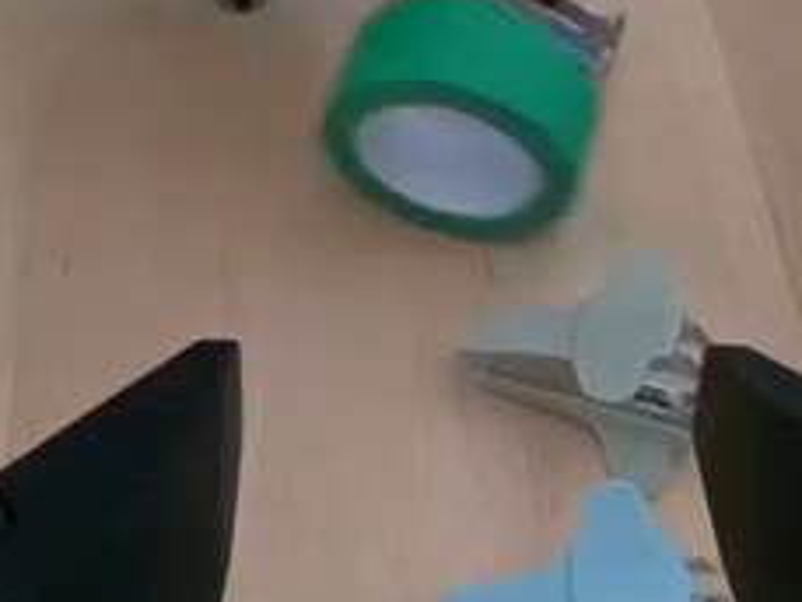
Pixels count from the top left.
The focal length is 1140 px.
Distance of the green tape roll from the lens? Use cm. 24.8 cm.
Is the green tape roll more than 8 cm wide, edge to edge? No.
